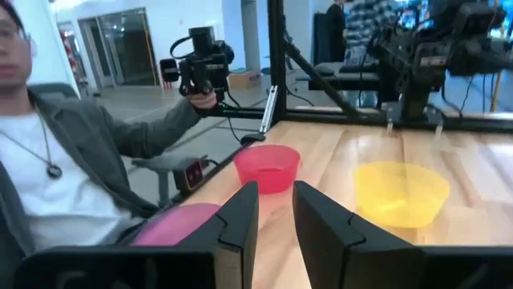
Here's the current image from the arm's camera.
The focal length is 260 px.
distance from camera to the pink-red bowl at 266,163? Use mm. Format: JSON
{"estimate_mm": 494}
